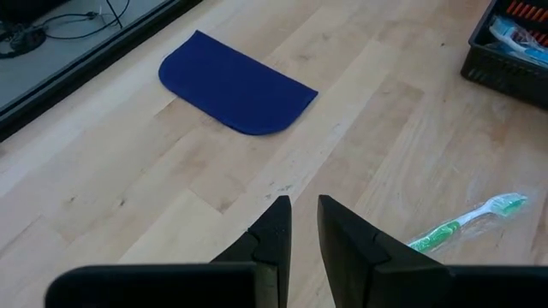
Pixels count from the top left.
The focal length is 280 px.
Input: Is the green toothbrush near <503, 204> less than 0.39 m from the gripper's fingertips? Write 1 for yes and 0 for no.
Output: 1
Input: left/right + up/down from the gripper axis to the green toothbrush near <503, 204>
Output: right 0.199 m / down 0.073 m
